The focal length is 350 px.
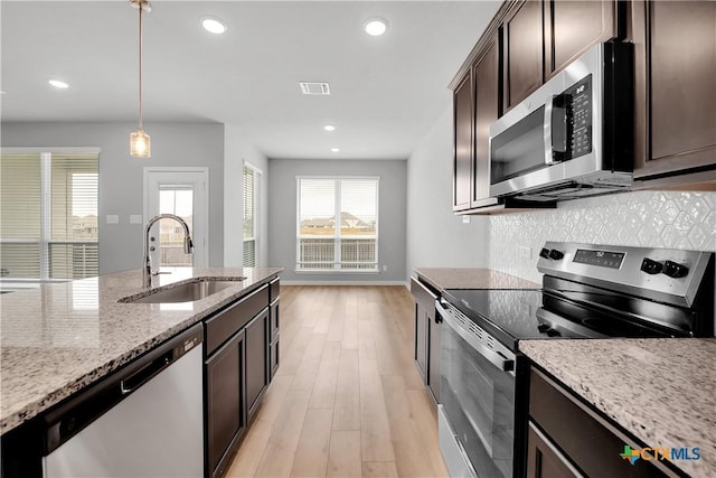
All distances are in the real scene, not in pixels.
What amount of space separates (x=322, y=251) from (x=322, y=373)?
15.3 ft

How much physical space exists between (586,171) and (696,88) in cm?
32

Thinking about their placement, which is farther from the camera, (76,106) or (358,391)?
(76,106)

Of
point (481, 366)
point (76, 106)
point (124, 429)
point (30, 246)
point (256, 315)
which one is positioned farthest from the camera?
point (30, 246)

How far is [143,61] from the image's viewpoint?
3.09 m

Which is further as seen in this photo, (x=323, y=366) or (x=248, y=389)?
(x=323, y=366)

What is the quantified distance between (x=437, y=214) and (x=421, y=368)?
2555 mm

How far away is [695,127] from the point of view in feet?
2.74

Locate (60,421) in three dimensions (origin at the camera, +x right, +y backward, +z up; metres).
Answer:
(-0.61, -0.72, -0.37)

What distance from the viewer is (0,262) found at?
517cm

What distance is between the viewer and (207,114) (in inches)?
180

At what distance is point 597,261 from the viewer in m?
1.51

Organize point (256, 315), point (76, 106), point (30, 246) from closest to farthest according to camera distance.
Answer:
point (256, 315) → point (76, 106) → point (30, 246)

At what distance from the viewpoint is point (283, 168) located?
7.45m

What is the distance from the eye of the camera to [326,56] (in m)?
2.98

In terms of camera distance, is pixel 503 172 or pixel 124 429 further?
pixel 503 172

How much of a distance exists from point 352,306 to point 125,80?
13.0 ft

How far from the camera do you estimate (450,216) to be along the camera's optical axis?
4.19 metres

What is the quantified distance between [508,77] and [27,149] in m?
6.41

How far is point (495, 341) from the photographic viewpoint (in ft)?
3.85

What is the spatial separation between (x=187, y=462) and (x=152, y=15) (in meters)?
2.73

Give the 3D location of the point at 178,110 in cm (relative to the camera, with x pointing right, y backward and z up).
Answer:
(-223, -440, 160)

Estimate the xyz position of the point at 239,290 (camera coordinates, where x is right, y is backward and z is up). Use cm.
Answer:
(-61, -183, -27)
